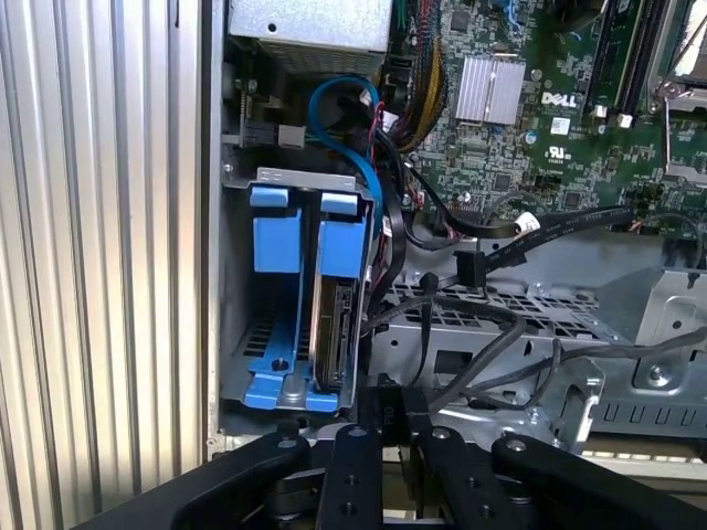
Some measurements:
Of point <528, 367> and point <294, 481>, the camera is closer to point <294, 481>.
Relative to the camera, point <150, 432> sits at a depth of 0.41 m.
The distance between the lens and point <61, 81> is 0.32 m.
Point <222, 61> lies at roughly 0.17 m from the camera.
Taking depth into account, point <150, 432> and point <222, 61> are 0.36 m apart.
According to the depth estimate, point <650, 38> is 0.30 m from the camera.
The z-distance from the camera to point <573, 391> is 0.25 m.
